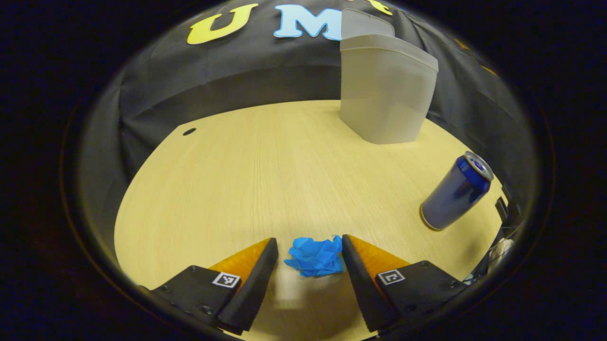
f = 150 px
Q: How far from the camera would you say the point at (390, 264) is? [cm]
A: ~7.4 centimeters
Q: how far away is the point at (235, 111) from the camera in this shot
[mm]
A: ~564 millimeters
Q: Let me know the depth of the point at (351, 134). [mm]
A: ~344 millimeters
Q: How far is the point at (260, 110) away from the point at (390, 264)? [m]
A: ~0.611 meters
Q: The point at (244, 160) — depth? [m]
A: ~0.272 meters
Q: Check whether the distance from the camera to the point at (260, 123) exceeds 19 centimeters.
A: yes
